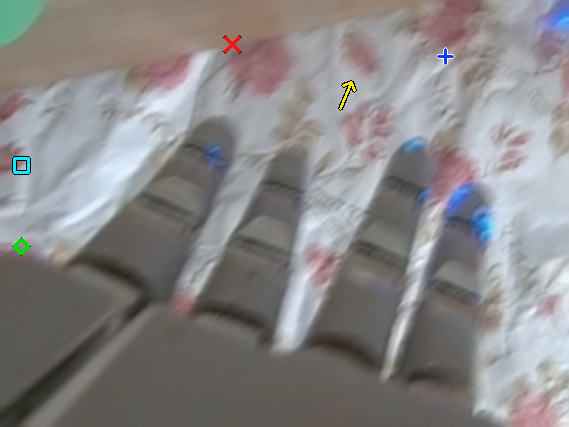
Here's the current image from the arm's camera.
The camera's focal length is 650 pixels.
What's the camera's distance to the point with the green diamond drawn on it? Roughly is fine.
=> About 53 centimeters
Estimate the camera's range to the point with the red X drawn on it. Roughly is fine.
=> About 58 centimeters
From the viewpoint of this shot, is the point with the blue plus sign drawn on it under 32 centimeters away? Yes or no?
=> No
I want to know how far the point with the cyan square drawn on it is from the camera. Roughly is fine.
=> About 53 centimeters
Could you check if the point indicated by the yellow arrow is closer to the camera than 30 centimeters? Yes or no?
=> No
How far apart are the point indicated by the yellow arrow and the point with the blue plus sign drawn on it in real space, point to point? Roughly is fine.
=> About 11 centimeters
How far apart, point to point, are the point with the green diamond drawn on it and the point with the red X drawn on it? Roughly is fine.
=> About 22 centimeters
